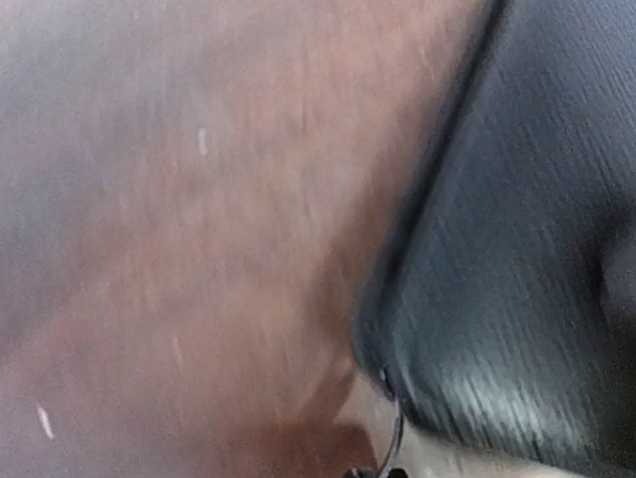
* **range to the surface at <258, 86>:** 11.0 centimeters
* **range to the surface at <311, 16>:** 11.4 centimeters
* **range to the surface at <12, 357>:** 9.9 centimeters
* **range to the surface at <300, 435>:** 10.1 centimeters
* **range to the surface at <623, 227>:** 10.0 centimeters
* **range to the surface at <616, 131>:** 10.2 centimeters
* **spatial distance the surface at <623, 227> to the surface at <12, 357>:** 17.1 centimeters
